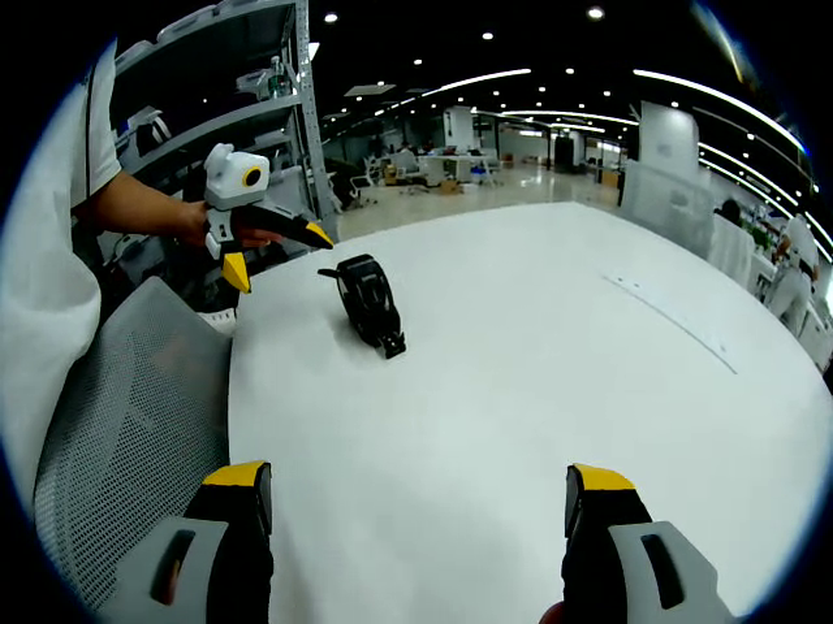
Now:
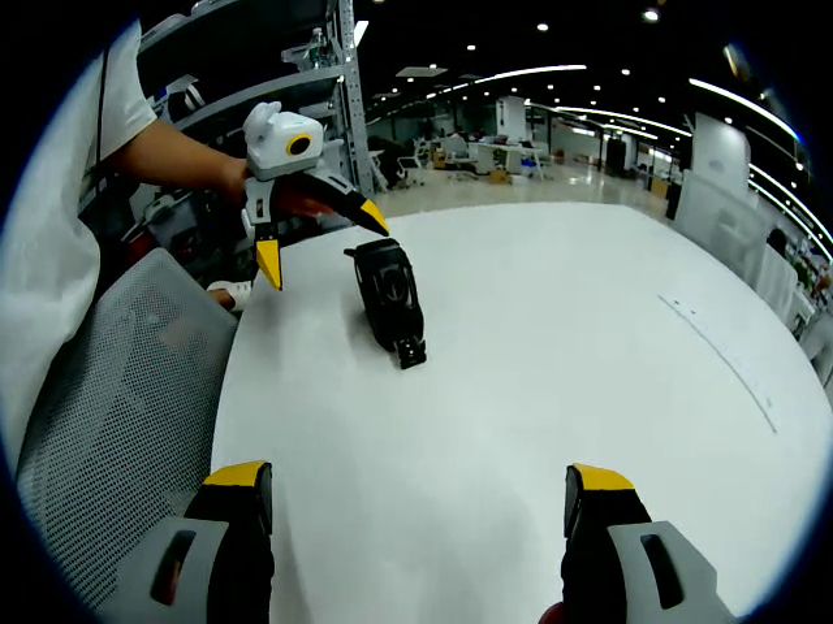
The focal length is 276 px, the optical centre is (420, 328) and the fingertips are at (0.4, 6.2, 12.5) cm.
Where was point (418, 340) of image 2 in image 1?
[397, 333]
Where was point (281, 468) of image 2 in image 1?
[281, 471]
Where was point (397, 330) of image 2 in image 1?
[379, 328]
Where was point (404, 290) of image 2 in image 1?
[382, 295]
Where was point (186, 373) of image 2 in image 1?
[189, 393]
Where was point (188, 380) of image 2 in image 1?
[191, 399]
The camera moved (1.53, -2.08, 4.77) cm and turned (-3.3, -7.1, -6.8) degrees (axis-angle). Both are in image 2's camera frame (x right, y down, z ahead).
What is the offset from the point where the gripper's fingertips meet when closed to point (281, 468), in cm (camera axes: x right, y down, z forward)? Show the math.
Same point in image 1: (281, 471)
Lens distortion: too large to triangulate
Depth by eye ≈ 16.6 cm
Right of the camera ≈ -10.2 cm
Down from the camera ≈ 10.3 cm
Offset = (right, down, depth) - fingertips = (-10.2, 10.3, 16.6) - (0.4, 6.2, 12.5) = (-10.6, 4.1, 4.1) cm
Between the fingers? no
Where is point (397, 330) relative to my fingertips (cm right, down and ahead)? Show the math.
Same point in image 1: (379, 328)
Lens distortion: small
Corrected for the turn = (379, 328) rotated by (3.3, 7.1, 6.8) degrees = (415, 309)
Parallax in y = 309 - 330 = -21 px
Pixels from centre = 309 - 328 = -19 px
Depth = (focal length · move down - pixels from centre · move ahead) / parallax = (276 · (-2.08) - (-19) · 4.77) / (-21) = (-574.08 - (-90.63)) / (-21) = -483.45 / (-21) = 23.0 cm
Right of the camera = (x - centre x) · depth / focal length = (397 - 420) · 23.0 / 276 = -1.9 cm
Down from the camera = (y - centre y) · depth / focal length = (330 - 328) · 23.0 / 276 = 0.2 cm
Offset = (right, down, depth) - fingertips = (-1.9, 0.2, 23.0) - (0.4, 6.2, 12.5) = (-2.3, -6.0, 10.5) cm
Between the fingers? no
